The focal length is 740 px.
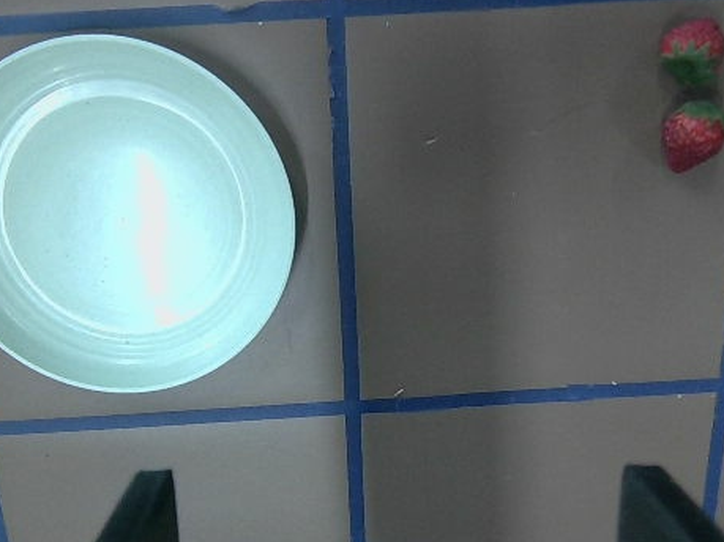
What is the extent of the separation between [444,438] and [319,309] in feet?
0.39

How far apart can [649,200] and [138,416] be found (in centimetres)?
33.6

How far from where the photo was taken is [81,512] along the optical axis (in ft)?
1.55

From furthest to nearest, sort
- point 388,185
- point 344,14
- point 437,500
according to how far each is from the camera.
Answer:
1. point 437,500
2. point 388,185
3. point 344,14

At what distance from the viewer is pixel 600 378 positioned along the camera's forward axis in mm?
467

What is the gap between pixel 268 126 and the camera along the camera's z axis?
41.4 centimetres

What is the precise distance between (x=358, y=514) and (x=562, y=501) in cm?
13.6

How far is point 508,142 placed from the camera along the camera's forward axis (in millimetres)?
424

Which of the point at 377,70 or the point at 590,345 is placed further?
the point at 590,345

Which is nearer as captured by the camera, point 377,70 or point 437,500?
point 377,70

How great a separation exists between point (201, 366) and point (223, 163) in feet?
0.39

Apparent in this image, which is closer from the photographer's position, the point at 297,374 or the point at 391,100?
the point at 391,100

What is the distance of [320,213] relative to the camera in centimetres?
42.9

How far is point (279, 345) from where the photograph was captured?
44.9 centimetres

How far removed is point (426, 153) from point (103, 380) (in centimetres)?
22.8

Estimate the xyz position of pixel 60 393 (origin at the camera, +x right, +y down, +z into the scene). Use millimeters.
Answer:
(-187, 76, 450)

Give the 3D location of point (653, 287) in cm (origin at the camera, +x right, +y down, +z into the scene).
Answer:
(17.7, 1.0, 45.3)

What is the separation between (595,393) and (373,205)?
0.615 ft

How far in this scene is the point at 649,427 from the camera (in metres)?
0.48

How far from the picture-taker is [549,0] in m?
0.41

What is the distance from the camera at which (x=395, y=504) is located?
484mm

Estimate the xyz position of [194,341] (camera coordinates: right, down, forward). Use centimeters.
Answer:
(-9.8, 4.1, 43.0)

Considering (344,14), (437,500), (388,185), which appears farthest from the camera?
(437,500)
